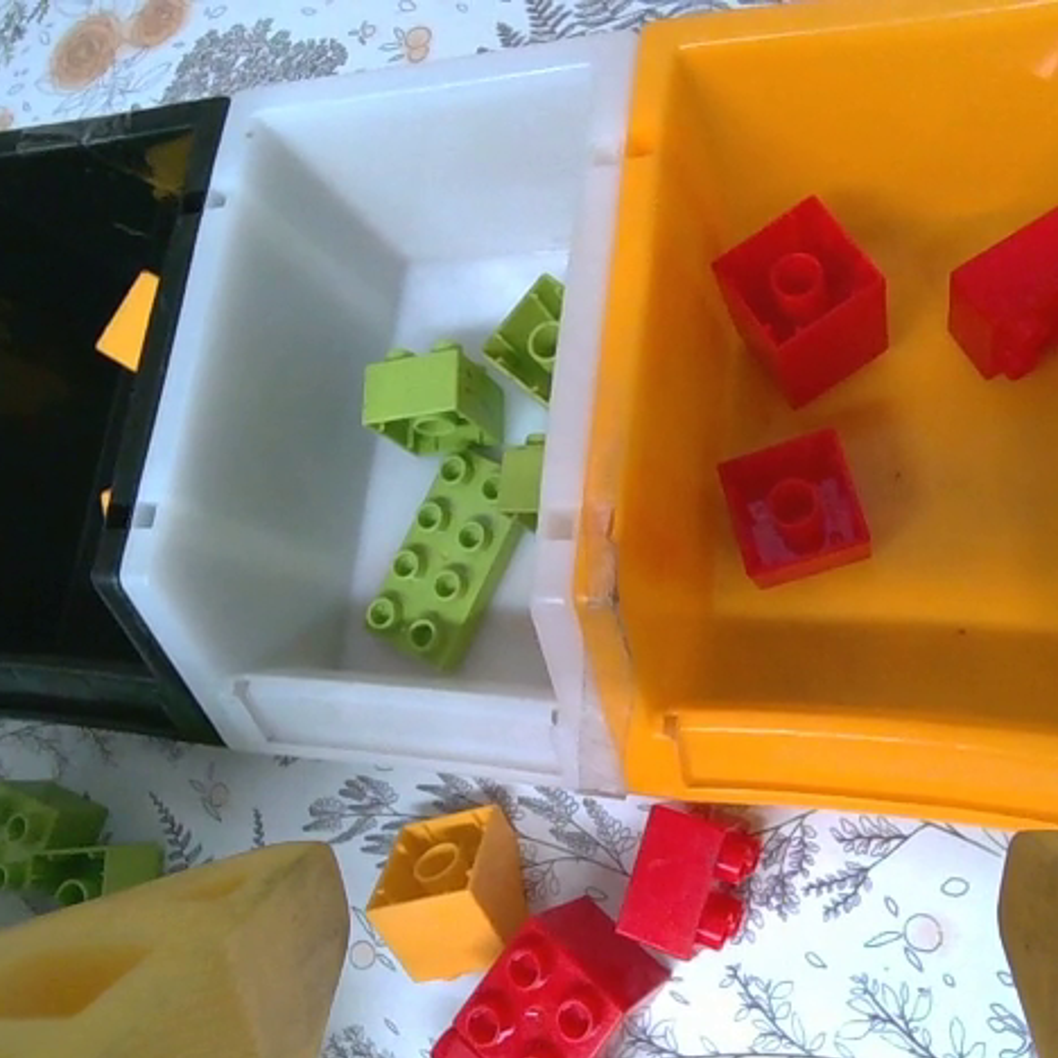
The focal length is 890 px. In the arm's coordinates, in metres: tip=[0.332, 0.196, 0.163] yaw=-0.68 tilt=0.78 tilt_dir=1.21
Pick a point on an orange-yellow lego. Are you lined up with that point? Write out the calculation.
Orange-yellow lego: at (448, 889)
Where the gripper would land, going straight down: (838, 832)
Gap right in the picture ~ -0.100 m
Gap up in the picture ~ -0.013 m
Picture right, in the arm's axes = (cos(yaw), sin(yaw)) = (cos(-0.68), sin(-0.68)) = (0.778, -0.629)
Picture up, in the arm's axes = (-sin(yaw), cos(yaw)) = (0.629, 0.778)
Move = gap right * picture right + gap up * picture up = -0.100 * (0.778, -0.629) + (-0.013) * (0.629, 0.778) = (-0.086, 0.053) m
New position = tip + move = (0.332, 0.196) + (-0.086, 0.053) = (0.246, 0.249) m
Distance to move = sqrt((-0.086)**2 + 0.053**2) = 0.101 m
Lined up (within 0.02 m)? 0.101 >= 0.02, so no
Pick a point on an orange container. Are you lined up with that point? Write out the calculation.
Orange container: at (928, 758)
Where the gripper would land, going straight down: (838, 832)
Gap right in the picture ~ 0.026 m
Gap up in the picture ~ 0.016 m
Picture right, in the arm's axes = (cos(yaw), sin(yaw)) = (cos(-0.68), sin(-0.68)) = (0.778, -0.629)
Picture up, in the arm's axes = (-sin(yaw), cos(yaw)) = (0.629, 0.778)
Move = gap right * picture right + gap up * picture up = 0.026 * (0.778, -0.629) + 0.016 * (0.629, 0.778) = (0.030, -0.004) m
New position = tip + move = (0.332, 0.196) + (0.030, -0.004) = (0.362, 0.192) m
Distance to move = sqrt(0.030**2 + (-0.004)**2) = 0.030 m
Lined up (within 0.02 m)? 0.030 >= 0.02, so no
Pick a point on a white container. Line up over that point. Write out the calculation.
White container: at (365, 204)
Where the gripper would land, going straight down: (838, 832)
Gap right in the picture ~ -0.125 m
Gap up in the picture ~ 0.188 m
Picture right, in the arm's axes = (cos(yaw), sin(yaw)) = (cos(-0.68), sin(-0.68)) = (0.778, -0.629)
Picture up, in the arm's axes = (-sin(yaw), cos(yaw)) = (0.629, 0.778)
Move = gap right * picture right + gap up * picture up = -0.125 * (0.778, -0.629) + 0.188 * (0.629, 0.778) = (0.021, 0.225) m
New position = tip + move = (0.332, 0.196) + (0.021, 0.225) = (0.353, 0.421) m
Distance to move = sqrt(0.021**2 + 0.225**2) = 0.226 m
Lined up before the move (within 0.02 m)? 0.226 >= 0.02, so no
